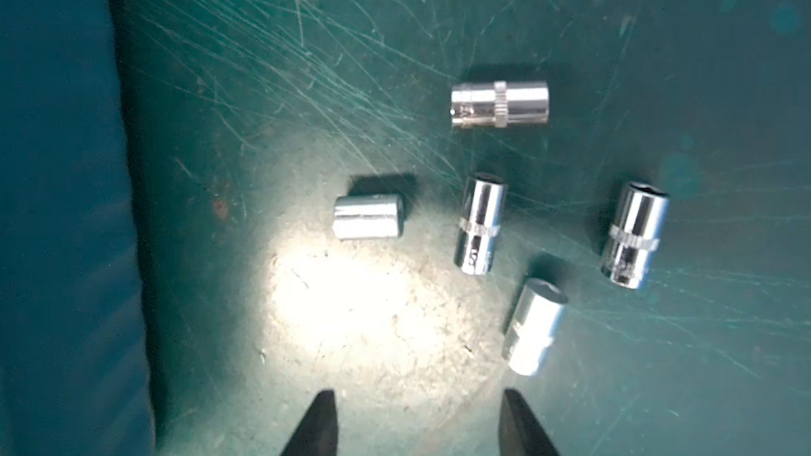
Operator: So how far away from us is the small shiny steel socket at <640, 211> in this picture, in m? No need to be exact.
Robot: 0.12 m
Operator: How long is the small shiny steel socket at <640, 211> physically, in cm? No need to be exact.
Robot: 3 cm
